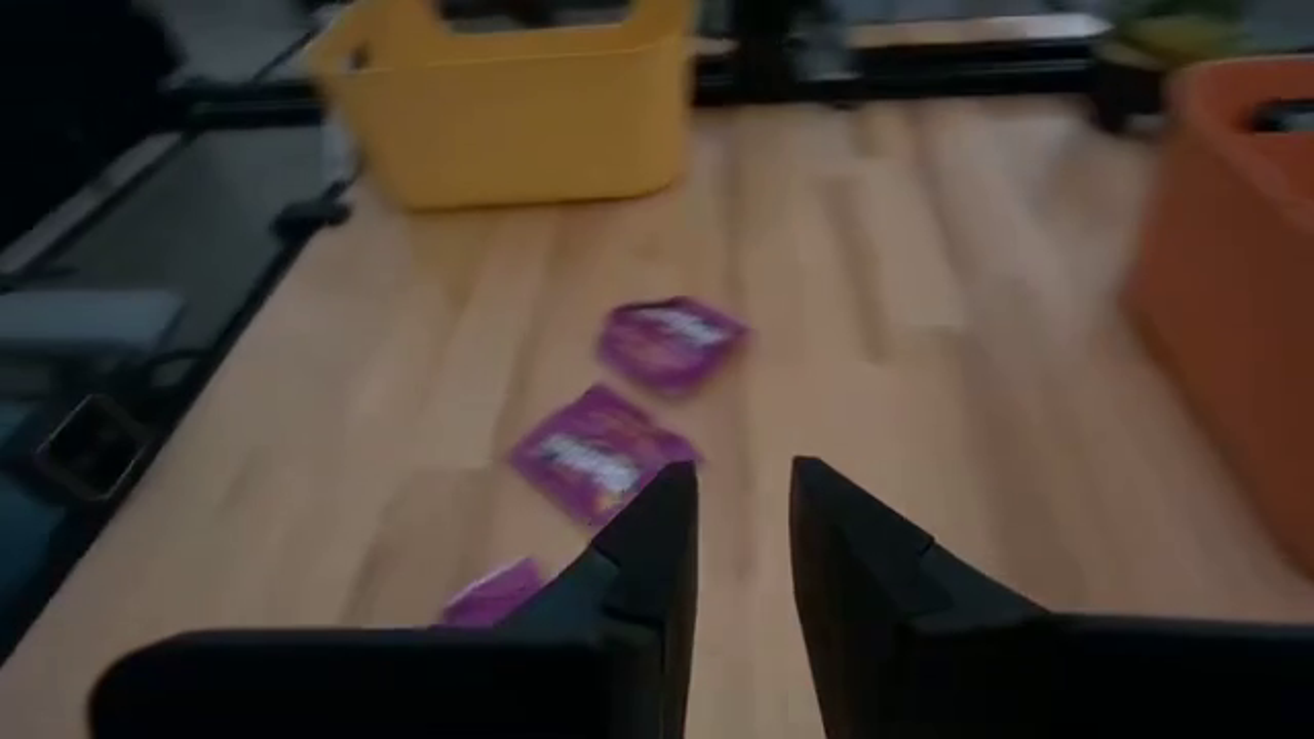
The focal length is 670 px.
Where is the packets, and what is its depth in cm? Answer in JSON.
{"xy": [598, 452], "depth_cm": 33.9}
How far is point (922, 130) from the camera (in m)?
0.558
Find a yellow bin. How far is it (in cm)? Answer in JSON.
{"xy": [504, 93], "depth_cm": 43.8}
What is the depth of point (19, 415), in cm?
33.2
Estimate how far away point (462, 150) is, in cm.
47.6
